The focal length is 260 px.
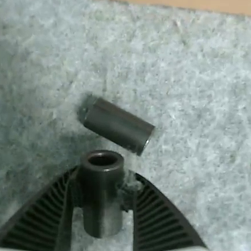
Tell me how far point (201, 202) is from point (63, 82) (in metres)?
0.097

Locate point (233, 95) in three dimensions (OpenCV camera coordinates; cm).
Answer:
(6.0, -1.7, 14.7)

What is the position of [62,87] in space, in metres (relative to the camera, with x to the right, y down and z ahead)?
(-0.035, -0.021, 0.144)

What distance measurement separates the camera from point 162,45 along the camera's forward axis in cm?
15.4

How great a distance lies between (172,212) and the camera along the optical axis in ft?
0.306

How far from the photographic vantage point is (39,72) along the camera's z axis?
0.478 ft

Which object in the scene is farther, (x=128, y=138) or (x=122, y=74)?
(x=122, y=74)

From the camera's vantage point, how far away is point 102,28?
15.5 centimetres

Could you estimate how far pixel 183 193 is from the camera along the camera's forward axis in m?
0.132

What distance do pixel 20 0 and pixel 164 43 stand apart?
0.092m

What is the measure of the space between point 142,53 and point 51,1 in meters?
0.065

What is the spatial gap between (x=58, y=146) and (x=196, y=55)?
94 mm

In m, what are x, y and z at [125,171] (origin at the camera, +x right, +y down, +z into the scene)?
(0.000, 0.020, 0.114)

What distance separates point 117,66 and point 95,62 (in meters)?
0.013

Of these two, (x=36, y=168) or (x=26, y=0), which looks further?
(x=26, y=0)

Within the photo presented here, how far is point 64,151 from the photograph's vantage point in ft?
0.442

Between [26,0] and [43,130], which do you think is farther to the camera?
[26,0]

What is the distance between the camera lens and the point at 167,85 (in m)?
0.147

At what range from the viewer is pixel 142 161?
5.33 inches

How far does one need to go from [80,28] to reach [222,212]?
12.8 centimetres

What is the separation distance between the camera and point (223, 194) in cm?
13.3
